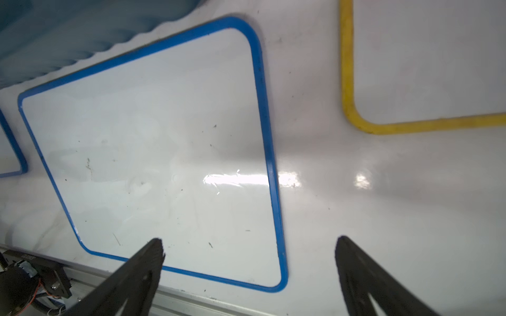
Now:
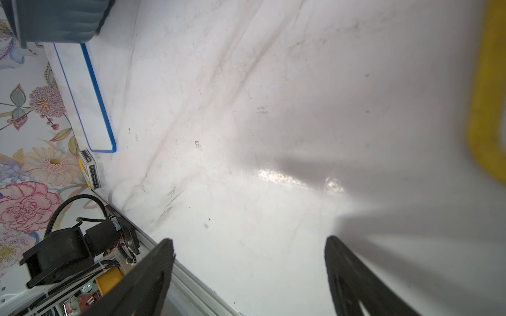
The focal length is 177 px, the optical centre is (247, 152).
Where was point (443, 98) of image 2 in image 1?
[332, 86]
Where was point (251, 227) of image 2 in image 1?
[215, 212]
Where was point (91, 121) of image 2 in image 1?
out of view
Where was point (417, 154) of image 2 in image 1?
[324, 122]
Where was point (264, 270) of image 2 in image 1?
[231, 248]
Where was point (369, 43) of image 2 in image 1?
[289, 51]
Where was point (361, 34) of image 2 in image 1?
[283, 45]
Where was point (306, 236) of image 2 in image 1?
[263, 203]
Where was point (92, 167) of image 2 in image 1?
out of view
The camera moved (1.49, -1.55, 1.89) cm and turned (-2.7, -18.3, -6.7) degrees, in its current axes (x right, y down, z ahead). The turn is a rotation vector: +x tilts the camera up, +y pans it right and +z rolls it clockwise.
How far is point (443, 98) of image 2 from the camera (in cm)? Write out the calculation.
Same point in image 1: (332, 86)
Lens distortion: small
Without the rotation = (332, 86) rotated by (2.7, 18.3, 6.7) degrees = (432, 75)
Parallax in y = 75 − 98 = -23 px
Pixels from centre = 75 − 152 = -77 px
Depth = (focal length × move down − pixels from centre × move ahead) / parallax = (177 × (-1.55) − (-77) × 1.89) / (-23) = (-274.35 − (-145.53)) / (-23) = -128.82 / (-23) = 5.6 cm
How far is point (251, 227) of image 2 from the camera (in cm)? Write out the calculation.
Same point in image 1: (215, 212)
Lens distortion: small
Without the rotation = (215, 212) rotated by (2.7, 18.3, 6.7) degrees = (266, 201)
Parallax in y = 201 − 227 = -26 px
Pixels from centre = 201 − 152 = 49 px
Depth = (focal length × move down − pixels from centre × move ahead) / parallax = (177 × (-1.55) − 49 × 1.89) / (-26) = (-274.35 − 92.61) / (-26) = -366.96 / (-26) = 14.1 cm
